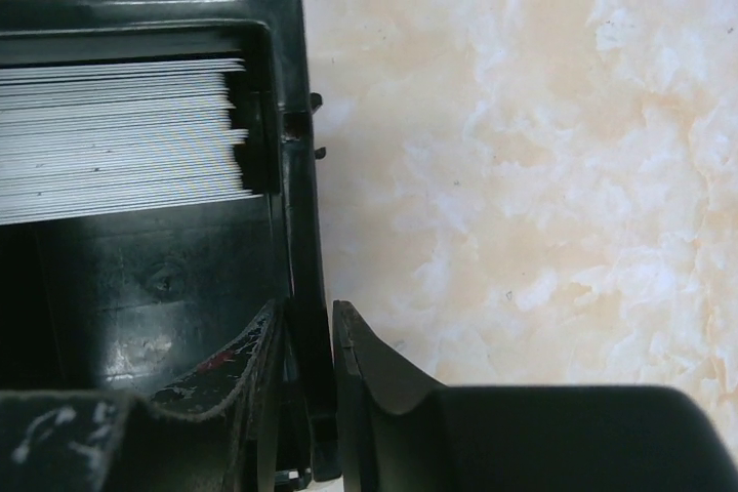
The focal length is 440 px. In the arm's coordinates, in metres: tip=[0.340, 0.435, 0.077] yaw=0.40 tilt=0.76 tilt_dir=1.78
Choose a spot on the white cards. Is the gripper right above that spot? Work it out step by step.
White cards: at (93, 138)
Where the gripper would land: (311, 309)
Gap right in the image ~ -0.065 m
Gap up in the image ~ 0.055 m
Image right, in the arm's axes = (cos(yaw), sin(yaw)) = (cos(0.40), sin(0.40)) = (0.921, 0.389)
Image up, in the arm's axes = (-sin(yaw), cos(yaw)) = (-0.389, 0.921)
Move = gap right * image right + gap up * image up = -0.065 * (0.921, 0.389) + 0.055 * (-0.389, 0.921) = (-0.081, 0.025) m
Goal = tip + move = (0.340, 0.435) + (-0.081, 0.025) = (0.259, 0.460) m
Length of the move = sqrt((-0.081)**2 + 0.025**2) = 0.085 m
Lined up (within 0.02 m)? 0.085 >= 0.02, so no
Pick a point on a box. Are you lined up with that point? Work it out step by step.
Box: at (156, 265)
Where the gripper would land: (311, 309)
Gap right in the image ~ -0.056 m
Gap up in the image ~ 0.009 m
Image right, in the arm's axes = (cos(yaw), sin(yaw)) = (cos(0.40), sin(0.40)) = (0.921, 0.389)
Image up, in the arm's axes = (-sin(yaw), cos(yaw)) = (-0.389, 0.921)
Move = gap right * image right + gap up * image up = -0.056 * (0.921, 0.389) + 0.009 * (-0.389, 0.921) = (-0.055, -0.013) m
Goal = tip + move = (0.340, 0.435) + (-0.055, -0.013) = (0.285, 0.422) m
Length of the move = sqrt((-0.055)**2 + (-0.013)**2) = 0.057 m
Lined up (within 0.02 m)? 0.057 >= 0.02, so no
